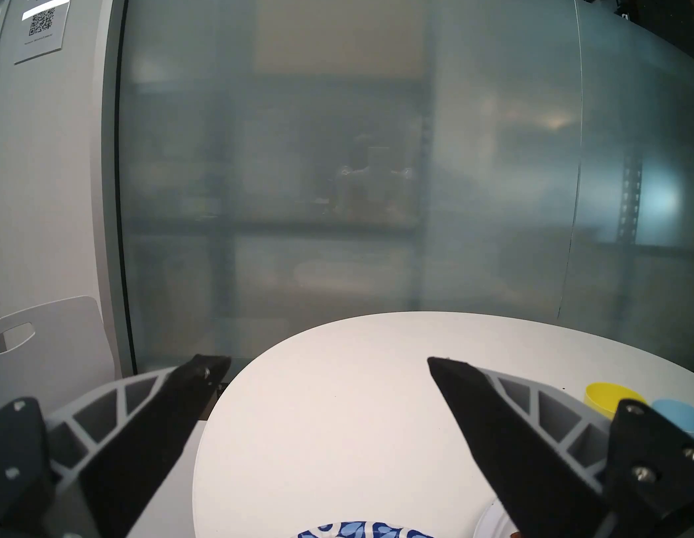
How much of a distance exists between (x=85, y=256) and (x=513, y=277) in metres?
1.243

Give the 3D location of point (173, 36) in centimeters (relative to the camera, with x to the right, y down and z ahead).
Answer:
(-46.8, -64.3, 76.7)

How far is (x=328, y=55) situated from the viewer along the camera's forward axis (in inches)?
31.72

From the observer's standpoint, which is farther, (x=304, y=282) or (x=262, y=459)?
(x=304, y=282)

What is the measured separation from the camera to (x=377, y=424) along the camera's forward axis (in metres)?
0.399

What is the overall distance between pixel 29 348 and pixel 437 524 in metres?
0.780

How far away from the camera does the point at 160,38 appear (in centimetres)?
76.5

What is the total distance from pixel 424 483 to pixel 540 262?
838 mm

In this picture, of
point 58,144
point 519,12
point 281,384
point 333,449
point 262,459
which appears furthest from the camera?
point 519,12

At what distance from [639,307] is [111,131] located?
174.5cm

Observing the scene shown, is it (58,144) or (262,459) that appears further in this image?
(58,144)

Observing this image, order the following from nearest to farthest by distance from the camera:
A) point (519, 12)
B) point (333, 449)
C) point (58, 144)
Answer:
point (333, 449)
point (58, 144)
point (519, 12)

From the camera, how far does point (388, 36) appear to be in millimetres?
802

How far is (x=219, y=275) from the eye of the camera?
0.916 m

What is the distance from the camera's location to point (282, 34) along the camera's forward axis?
78.8 cm

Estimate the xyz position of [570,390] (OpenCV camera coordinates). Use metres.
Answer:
(0.362, 0.193, 0.481)

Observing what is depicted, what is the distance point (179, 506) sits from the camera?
481 mm

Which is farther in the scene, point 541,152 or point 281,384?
point 541,152

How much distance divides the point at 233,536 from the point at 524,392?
0.942 feet

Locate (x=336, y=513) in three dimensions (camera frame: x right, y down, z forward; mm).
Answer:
(-8, 224, 268)

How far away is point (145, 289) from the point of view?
0.911 metres

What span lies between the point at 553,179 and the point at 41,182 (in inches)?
57.97

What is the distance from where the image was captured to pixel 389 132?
0.854 meters
